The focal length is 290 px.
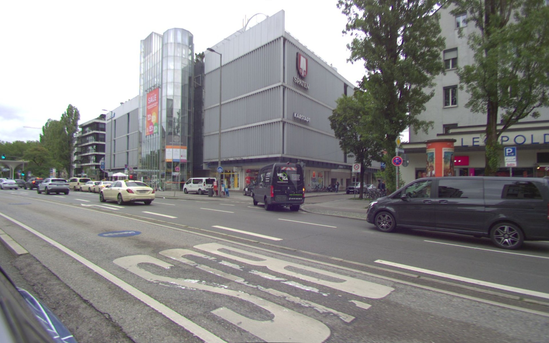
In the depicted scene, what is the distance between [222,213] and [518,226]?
1179cm

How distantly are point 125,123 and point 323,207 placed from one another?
222 ft

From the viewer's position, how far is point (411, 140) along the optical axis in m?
27.1

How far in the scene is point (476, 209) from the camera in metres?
7.79

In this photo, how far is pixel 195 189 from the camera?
33.5 meters

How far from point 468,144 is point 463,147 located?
140cm

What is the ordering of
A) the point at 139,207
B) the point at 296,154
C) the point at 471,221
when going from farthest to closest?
the point at 296,154 > the point at 139,207 > the point at 471,221

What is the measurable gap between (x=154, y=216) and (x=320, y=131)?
30907 mm

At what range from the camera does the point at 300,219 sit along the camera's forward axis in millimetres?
12573

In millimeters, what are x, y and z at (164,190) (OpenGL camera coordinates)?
(-17082, -3099, -45996)

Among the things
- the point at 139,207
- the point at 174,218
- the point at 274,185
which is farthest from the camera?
the point at 139,207

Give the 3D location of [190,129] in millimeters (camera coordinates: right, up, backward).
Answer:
(-12699, 6302, -45478)

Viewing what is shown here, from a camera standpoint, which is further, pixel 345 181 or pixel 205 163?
pixel 345 181

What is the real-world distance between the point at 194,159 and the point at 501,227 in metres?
43.8

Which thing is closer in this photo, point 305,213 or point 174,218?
point 174,218

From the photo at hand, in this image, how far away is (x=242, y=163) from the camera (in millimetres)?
38123

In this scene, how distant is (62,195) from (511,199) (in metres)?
33.2

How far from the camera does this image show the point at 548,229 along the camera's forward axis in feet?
22.4

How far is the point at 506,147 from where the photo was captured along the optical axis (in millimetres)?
13292

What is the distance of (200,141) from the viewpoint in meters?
46.1

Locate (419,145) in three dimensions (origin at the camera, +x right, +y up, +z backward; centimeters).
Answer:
(1228, 196, -2347)

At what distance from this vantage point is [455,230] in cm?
811

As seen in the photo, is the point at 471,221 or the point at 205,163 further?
the point at 205,163
